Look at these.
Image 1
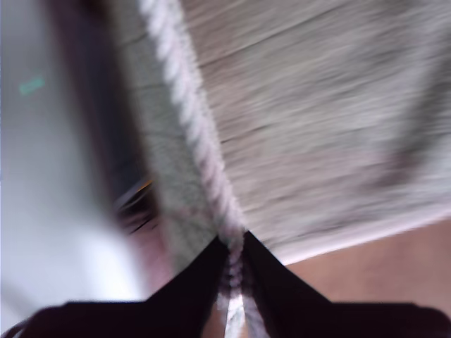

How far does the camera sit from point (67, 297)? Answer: 20.6 centimeters
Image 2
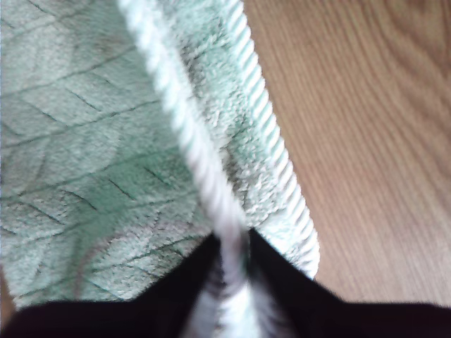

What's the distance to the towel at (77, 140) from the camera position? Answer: 13.7 centimeters
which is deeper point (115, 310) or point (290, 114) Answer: point (290, 114)
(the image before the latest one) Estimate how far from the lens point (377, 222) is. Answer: 18.5 centimeters
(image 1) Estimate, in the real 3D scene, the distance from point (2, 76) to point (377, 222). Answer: 23.2 centimeters
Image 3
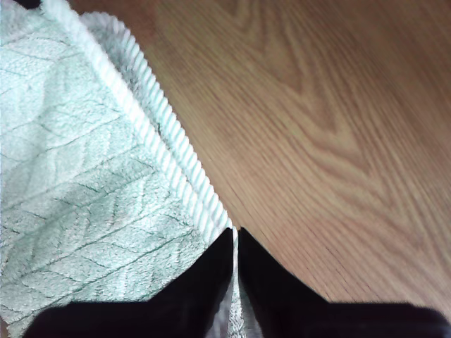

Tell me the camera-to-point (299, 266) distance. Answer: 19.8 centimeters
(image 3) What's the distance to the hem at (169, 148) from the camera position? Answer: 20.2 centimeters
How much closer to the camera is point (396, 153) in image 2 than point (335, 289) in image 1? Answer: 2.9 centimeters
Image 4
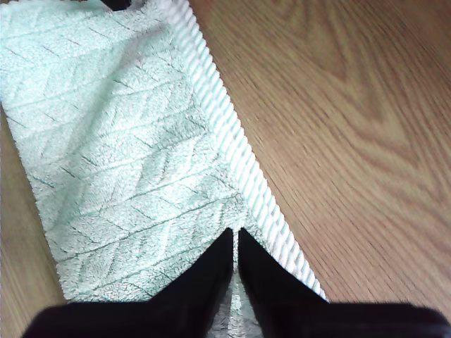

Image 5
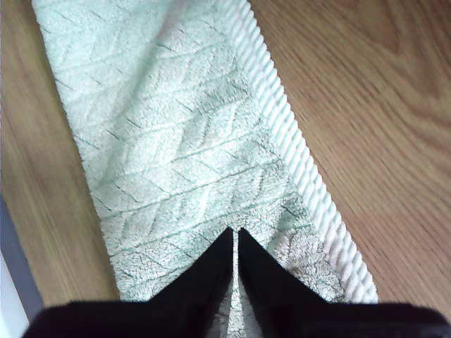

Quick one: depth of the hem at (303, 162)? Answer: 19.0 centimeters
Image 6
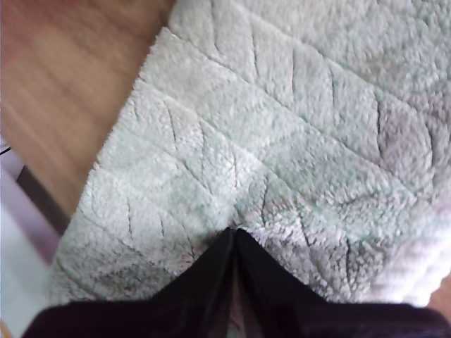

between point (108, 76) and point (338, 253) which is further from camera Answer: point (108, 76)
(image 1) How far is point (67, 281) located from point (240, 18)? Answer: 18.8 centimeters
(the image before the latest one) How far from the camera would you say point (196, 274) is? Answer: 9.1 centimeters
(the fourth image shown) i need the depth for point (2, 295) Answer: 20.2 centimeters
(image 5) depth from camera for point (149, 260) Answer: 19.7 centimeters
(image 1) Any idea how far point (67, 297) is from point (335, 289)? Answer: 16.9 centimeters
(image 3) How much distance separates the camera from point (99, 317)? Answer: 5.4 centimeters
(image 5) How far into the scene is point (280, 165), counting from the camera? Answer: 19.0 centimeters
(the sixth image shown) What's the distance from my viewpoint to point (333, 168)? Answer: 11.2 centimeters
